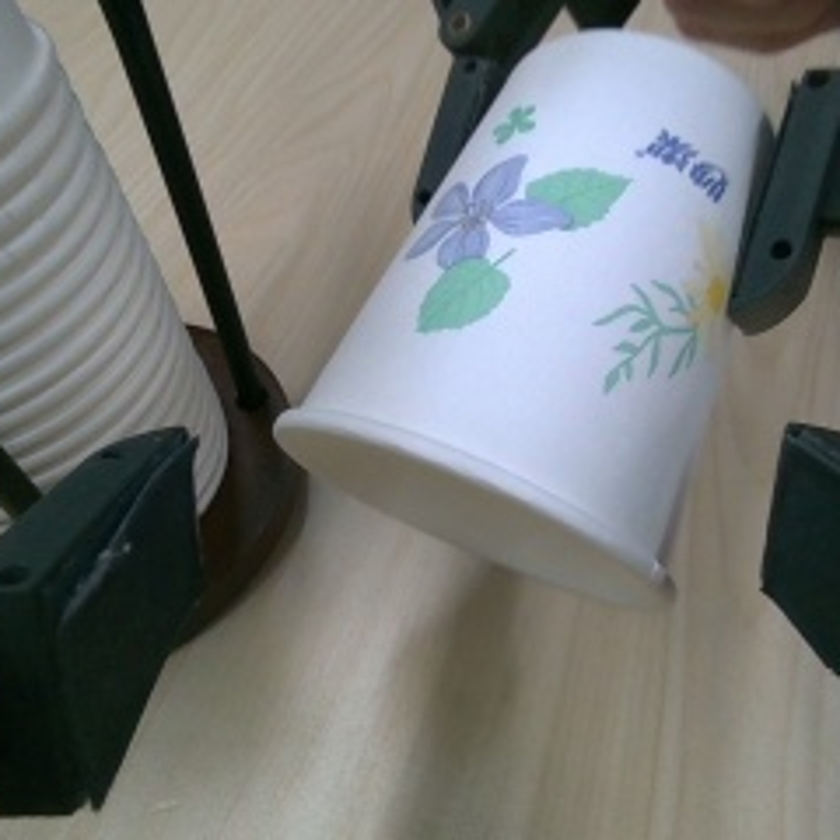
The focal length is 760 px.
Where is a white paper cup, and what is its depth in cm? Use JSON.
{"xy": [498, 414], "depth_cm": 9.6}
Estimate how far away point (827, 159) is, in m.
0.116
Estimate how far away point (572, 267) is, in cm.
10.4
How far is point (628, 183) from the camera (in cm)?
11.0
